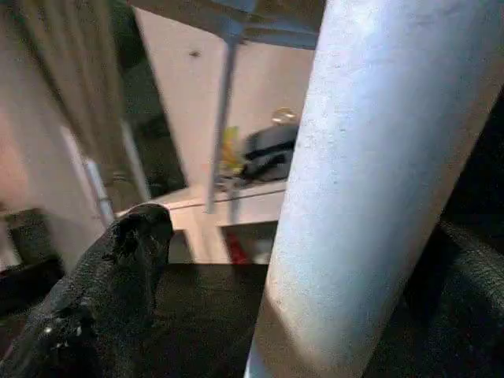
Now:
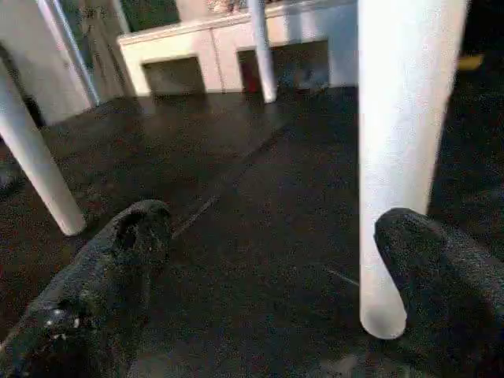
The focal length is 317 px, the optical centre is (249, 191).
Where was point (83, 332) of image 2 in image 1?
on the gripper
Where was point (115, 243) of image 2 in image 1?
on the gripper
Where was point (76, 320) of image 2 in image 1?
on the gripper
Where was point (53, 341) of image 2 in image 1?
on the gripper
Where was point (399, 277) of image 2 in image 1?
on the gripper
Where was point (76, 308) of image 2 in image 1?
on the gripper
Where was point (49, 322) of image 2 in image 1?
on the gripper
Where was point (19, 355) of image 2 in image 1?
on the gripper
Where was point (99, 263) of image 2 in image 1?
on the gripper
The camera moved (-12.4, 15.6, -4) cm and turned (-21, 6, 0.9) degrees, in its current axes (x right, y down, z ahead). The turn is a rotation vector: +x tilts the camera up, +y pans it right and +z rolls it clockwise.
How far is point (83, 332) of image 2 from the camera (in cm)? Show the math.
Same point in image 1: it moves with the camera, so can't triangulate
Estimated depth ≈ 5.8 cm
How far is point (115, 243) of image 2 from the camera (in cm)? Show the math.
Same point in image 1: it moves with the camera, so can't triangulate
Estimated depth ≈ 7.2 cm
